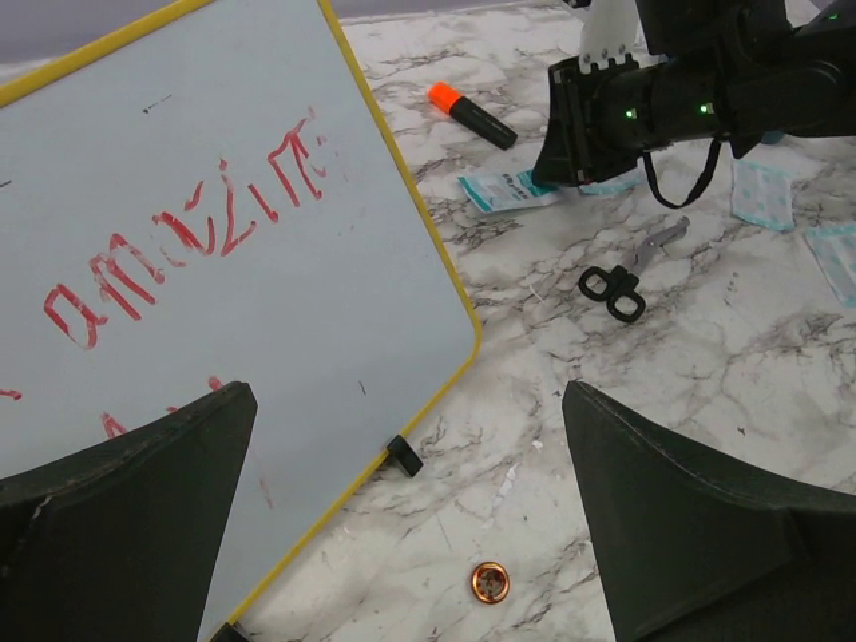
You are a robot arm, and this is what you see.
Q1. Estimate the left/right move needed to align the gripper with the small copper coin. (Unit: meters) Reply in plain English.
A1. The lateral shift required before the jaws line up with the small copper coin is 0.046m to the right.

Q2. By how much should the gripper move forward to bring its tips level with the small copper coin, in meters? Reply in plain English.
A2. The remaining forward travel before the fingers are even with the small copper coin is 0.012m.

